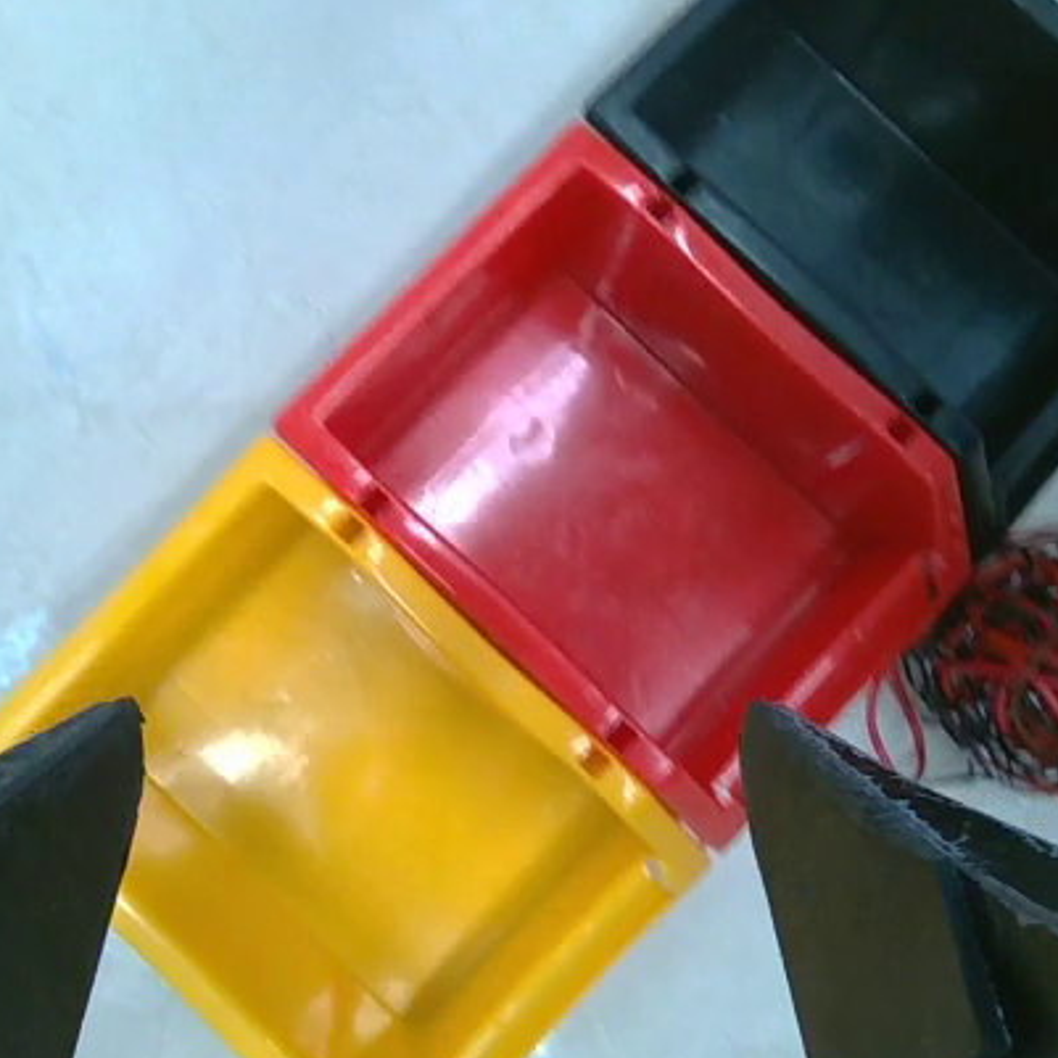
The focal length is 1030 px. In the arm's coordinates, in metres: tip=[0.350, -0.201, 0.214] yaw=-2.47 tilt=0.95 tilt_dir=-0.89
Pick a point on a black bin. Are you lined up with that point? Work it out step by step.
Black bin: pixel (937, 167)
Spot straight below the gripper: (464, 688)
Gap right in the image ~ 0.166 m
Gap up in the image ~ 0.183 m
Image right, in the arm's axes = (cos(yaw), sin(yaw)) = (cos(-2.47), sin(-2.47)) = (-0.783, -0.622)
Image up, in the arm's axes = (-sin(yaw), cos(yaw)) = (0.622, -0.783)
Move = gap right * image right + gap up * image up = 0.166 * (-0.783, -0.622) + 0.183 * (0.622, -0.783) = (-0.016, -0.247) m
Target = tip + move = (0.350, -0.201) + (-0.016, -0.247) = (0.334, -0.448) m
Distance to move = sqrt((-0.016)**2 + (-0.247)**2) = 0.248 m
Lined up (within 0.02 m)? 0.248 >= 0.02, so no
